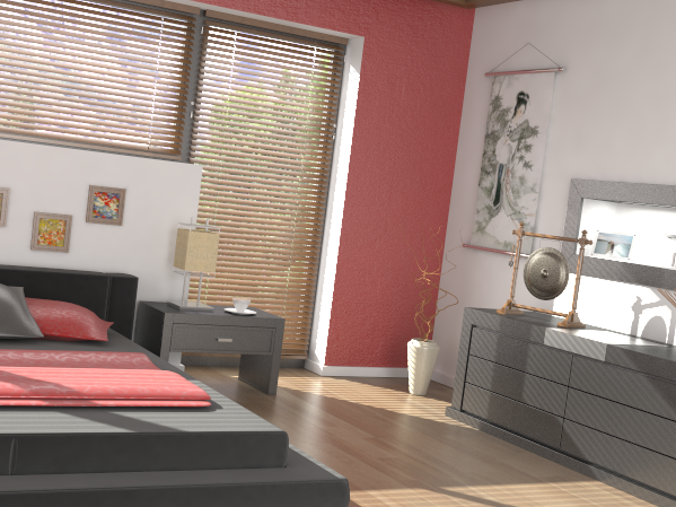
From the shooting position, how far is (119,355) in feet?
13.6

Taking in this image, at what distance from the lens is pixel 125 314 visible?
5.25m

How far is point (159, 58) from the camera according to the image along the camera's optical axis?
18.6ft

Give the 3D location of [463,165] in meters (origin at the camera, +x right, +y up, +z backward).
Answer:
(0.81, 0.57, -6.50)

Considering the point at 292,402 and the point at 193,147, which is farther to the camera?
the point at 193,147

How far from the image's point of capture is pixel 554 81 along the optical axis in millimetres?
5822

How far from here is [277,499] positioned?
3216mm

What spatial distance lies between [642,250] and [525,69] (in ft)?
4.35

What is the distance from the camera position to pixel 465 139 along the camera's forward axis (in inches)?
256

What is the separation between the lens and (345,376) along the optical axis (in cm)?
631

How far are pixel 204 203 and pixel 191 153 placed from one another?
31cm

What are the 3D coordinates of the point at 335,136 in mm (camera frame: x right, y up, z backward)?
(-16, 742, -6336)

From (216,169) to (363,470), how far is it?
2.38 metres

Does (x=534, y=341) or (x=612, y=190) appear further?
(x=612, y=190)

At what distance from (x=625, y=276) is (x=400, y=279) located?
1.64 m

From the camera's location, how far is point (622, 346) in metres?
4.56

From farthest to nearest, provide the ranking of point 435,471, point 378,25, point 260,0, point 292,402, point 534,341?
point 378,25 > point 260,0 > point 292,402 > point 534,341 > point 435,471

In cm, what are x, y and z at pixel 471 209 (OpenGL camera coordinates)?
(84, 28, -639)

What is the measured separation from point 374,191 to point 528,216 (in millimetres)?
983

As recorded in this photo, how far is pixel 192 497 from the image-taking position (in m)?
3.07

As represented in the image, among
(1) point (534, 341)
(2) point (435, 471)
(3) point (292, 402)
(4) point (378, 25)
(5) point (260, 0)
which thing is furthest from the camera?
(4) point (378, 25)

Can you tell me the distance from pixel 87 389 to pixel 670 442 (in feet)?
7.89
